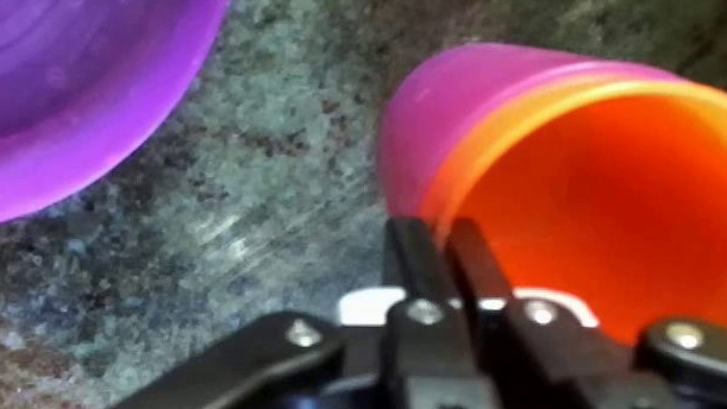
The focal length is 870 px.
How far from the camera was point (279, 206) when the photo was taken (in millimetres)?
267

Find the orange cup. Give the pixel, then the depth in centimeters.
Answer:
(632, 209), 22.6 centimeters

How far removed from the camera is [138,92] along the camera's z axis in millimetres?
236

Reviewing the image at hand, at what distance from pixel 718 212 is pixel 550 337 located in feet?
0.31

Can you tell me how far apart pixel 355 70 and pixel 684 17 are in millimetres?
96

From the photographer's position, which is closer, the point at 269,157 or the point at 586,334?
the point at 586,334

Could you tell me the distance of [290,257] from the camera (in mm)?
273

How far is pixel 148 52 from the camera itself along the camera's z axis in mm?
237

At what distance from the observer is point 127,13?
0.24 meters

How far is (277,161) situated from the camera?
0.26m

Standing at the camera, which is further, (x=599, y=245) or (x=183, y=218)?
(x=183, y=218)

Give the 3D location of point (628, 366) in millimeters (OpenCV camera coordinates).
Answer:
(34, 21, 117)

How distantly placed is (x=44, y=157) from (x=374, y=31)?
0.10 m

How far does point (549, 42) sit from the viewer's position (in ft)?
0.85

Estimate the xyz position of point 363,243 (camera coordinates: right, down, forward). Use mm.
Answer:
(-1, 12, 275)

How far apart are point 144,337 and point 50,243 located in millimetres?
43

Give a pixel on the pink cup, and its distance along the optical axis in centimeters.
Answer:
(443, 102), 20.0 centimeters

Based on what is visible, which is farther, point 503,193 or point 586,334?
point 503,193

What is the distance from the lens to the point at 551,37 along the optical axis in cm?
26.0
